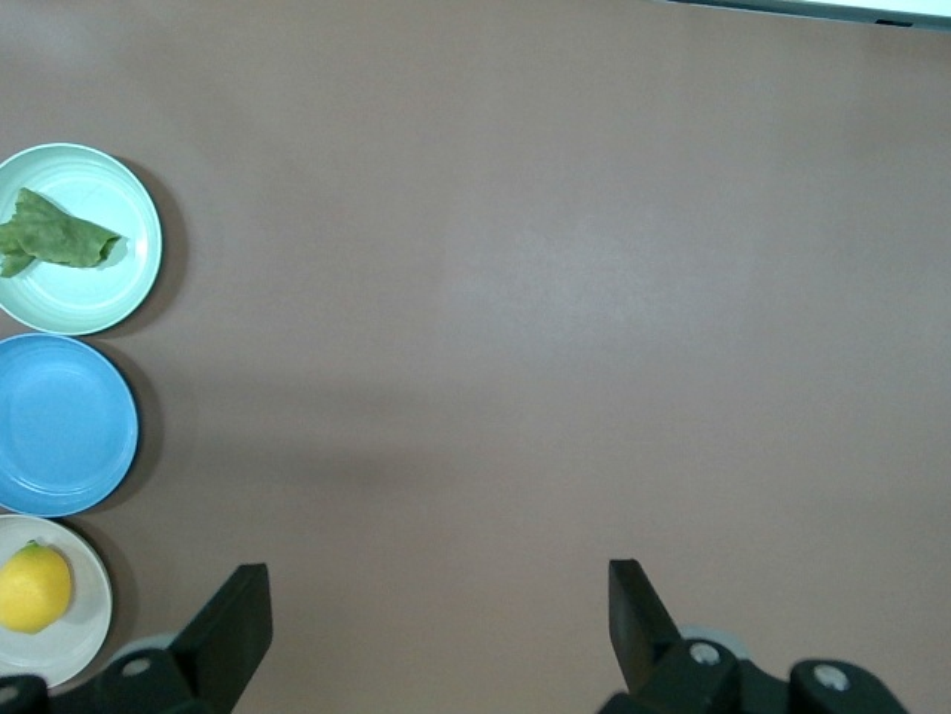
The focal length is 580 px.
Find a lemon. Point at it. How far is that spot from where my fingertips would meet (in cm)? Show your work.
Where the fingertips would meet: pixel (441, 568), depth ≈ 16.4 cm
Lemon: pixel (33, 588), depth ≈ 58.8 cm
Ahead = object depth − fingertip depth = 58.8 − 16.4 = 42.4 cm
Right of the fingertips ≈ -44.9 cm
Down from the fingertips ≈ 17.6 cm
Distance = √(ahead² + right² + down²) = √(42.4² + (-44.9)² + 17.6²) = 64.2 cm
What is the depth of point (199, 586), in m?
0.64
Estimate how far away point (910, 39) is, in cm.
60.9
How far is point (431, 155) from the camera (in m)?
0.61
